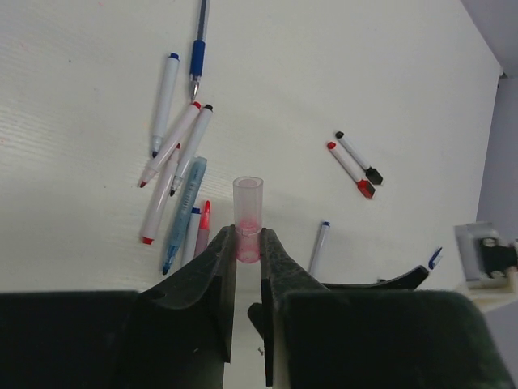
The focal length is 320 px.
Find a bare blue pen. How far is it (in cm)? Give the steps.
Pixel: (198, 166)
Edge pixels: (164, 274), (201, 157)
Size in pixels = sqrt((201 - 164)^2 + (274 - 157)^2) = 123 px
Real size: about 10.6 cm
Depth = focal length * real size / size in pixels = 320 * 10.6 / 123 = 27.6 cm
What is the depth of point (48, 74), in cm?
21.5
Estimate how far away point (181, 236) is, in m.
0.27
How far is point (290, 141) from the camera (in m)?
0.35
